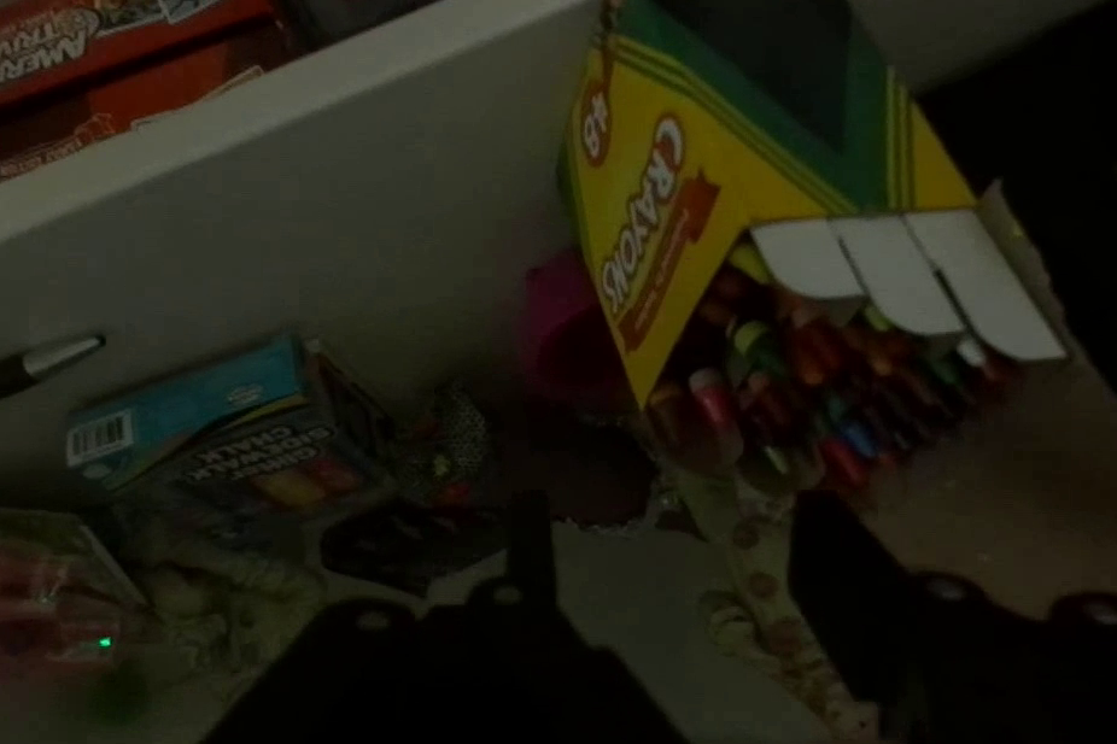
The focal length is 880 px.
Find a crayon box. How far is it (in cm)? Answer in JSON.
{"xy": [235, 450], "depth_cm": 30.0}
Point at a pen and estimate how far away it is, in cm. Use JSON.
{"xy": [10, 375], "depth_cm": 27.1}
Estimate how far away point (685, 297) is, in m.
0.195
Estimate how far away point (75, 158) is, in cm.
23.8
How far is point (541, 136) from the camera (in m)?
0.250
